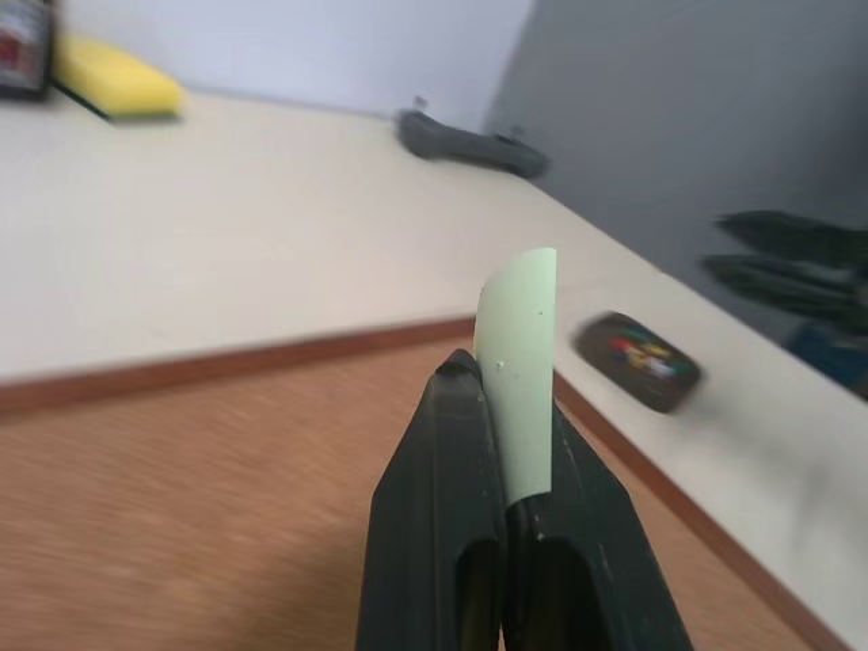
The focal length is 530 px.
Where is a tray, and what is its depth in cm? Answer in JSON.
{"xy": [636, 360], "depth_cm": 40.6}
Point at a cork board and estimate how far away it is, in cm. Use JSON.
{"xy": [205, 474], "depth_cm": 19.8}
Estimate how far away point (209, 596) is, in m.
0.164
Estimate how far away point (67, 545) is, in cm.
16.1
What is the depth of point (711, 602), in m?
0.232
